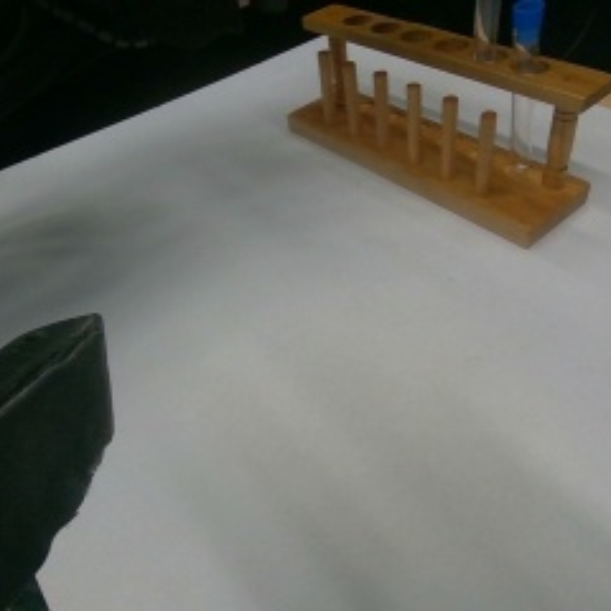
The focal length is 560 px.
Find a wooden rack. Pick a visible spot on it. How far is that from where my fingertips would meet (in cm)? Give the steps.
Where the fingertips would meet: at (366, 337), depth: about 11.2 cm
Wooden rack: at (515, 194), depth: about 35.9 cm
Forward = object depth - fingertip depth = 35.9 - 11.2 = 24.7 cm
Right of the fingertips: about 11.6 cm
Down from the fingertips: about -7.8 cm
Distance = sqrt(forward^2 + right^2 + down^2) = sqrt(24.7^2 + 11.6^2 + (-7.8)^2) = 28.4 cm
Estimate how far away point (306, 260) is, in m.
0.358
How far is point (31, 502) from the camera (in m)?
0.068
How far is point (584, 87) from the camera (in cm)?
30.4
